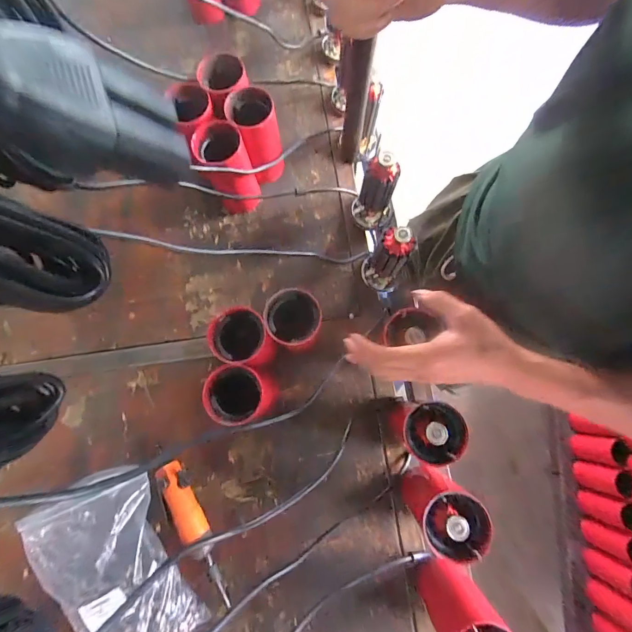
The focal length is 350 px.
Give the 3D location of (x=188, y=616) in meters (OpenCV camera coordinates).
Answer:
(-0.184, 0.434, 0.503)

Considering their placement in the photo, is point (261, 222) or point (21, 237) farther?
point (261, 222)

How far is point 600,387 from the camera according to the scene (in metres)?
0.32

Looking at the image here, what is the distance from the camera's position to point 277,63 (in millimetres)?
758

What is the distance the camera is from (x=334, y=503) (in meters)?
0.54

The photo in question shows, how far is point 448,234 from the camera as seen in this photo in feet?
1.95

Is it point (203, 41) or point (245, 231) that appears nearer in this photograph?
point (245, 231)

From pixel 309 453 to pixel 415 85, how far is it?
0.79 m

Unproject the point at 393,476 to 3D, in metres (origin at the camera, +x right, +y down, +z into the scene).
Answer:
(0.125, 0.259, 0.565)

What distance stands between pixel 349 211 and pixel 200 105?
1.042 feet

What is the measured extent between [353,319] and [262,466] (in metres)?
0.29

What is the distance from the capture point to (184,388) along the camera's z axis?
61.0 cm

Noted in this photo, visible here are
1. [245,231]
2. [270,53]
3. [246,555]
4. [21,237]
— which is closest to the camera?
[21,237]

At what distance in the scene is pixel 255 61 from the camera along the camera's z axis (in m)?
0.76

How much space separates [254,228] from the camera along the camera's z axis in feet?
2.20

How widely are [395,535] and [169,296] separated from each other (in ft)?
1.92

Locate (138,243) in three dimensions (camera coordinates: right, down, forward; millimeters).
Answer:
(-336, -136, 655)

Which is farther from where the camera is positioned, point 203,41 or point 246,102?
point 203,41

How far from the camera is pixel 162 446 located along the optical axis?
57.1 cm

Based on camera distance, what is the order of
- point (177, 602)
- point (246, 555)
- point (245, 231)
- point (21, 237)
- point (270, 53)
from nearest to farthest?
point (21, 237) < point (177, 602) < point (246, 555) < point (245, 231) < point (270, 53)

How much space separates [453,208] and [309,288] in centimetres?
28.1

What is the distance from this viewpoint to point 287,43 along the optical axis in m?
0.70

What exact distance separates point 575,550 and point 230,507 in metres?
1.12
